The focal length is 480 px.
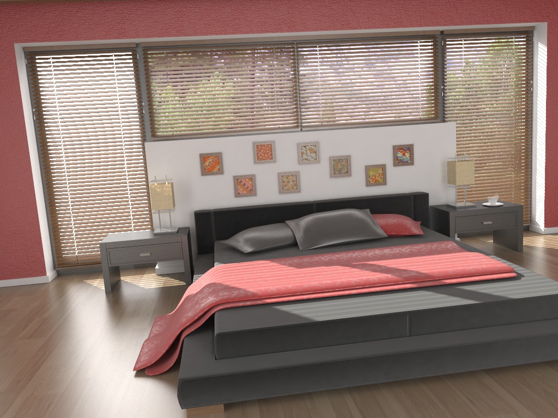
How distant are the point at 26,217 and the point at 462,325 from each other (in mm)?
3725

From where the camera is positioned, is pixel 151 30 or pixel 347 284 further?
pixel 151 30

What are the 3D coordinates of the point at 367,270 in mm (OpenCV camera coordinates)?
(521, 364, 2846)

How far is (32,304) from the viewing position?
3.79m

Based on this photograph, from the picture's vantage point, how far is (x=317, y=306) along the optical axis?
2.45 m

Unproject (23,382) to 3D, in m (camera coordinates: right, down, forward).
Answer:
(-1.33, 0.90, 2.51)

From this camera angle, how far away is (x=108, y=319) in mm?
3342

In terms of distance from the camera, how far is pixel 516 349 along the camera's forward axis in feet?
7.31

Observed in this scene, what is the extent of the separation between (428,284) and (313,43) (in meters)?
2.83

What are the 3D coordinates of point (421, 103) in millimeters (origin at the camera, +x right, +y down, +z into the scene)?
(1424, -1059, 4829)

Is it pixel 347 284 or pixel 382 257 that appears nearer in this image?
pixel 347 284

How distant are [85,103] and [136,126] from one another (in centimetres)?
49

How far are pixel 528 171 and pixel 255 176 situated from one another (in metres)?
2.92

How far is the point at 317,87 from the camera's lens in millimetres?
4667

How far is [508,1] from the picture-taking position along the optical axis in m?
4.61

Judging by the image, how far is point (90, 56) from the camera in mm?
4351

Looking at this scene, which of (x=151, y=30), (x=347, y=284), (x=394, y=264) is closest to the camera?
(x=347, y=284)

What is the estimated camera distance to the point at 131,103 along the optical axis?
4.44 metres

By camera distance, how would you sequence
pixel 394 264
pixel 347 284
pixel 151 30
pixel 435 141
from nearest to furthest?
pixel 347 284 < pixel 394 264 < pixel 151 30 < pixel 435 141

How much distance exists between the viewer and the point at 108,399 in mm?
2285

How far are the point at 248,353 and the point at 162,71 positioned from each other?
3.15 metres

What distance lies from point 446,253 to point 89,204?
3195 mm

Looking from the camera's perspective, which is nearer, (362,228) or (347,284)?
(347,284)
